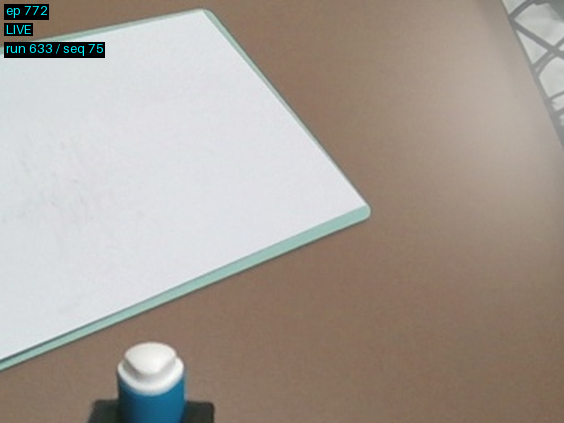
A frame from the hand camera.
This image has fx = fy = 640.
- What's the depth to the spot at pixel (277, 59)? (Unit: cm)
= 50.0
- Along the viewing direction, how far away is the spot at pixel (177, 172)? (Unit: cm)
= 39.8
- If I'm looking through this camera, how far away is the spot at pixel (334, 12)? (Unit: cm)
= 56.2
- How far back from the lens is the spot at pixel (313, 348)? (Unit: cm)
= 35.5
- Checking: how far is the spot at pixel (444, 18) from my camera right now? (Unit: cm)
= 60.7
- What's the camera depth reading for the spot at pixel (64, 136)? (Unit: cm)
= 38.7
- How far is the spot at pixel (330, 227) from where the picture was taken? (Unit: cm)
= 41.0
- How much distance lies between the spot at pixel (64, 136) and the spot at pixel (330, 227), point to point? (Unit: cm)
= 17.8
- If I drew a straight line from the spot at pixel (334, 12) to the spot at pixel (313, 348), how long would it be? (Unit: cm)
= 32.5
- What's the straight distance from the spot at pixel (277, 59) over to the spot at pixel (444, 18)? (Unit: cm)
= 19.6
